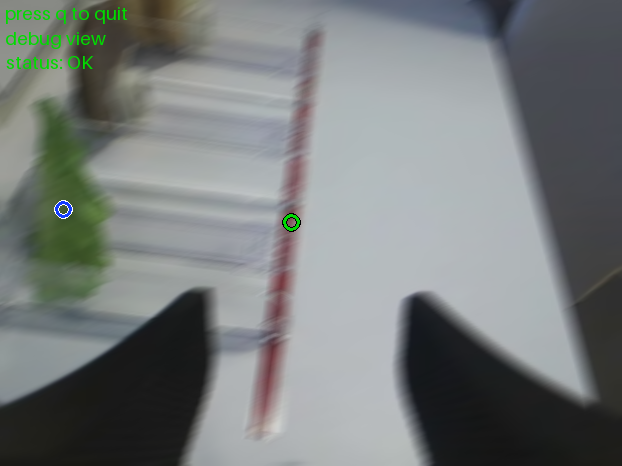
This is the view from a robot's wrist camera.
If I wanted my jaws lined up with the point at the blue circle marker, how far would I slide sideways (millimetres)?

132mm to the left or so.

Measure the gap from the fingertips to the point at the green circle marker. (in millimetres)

Something like 231mm.

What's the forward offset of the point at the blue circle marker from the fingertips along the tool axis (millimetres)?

About 134mm.

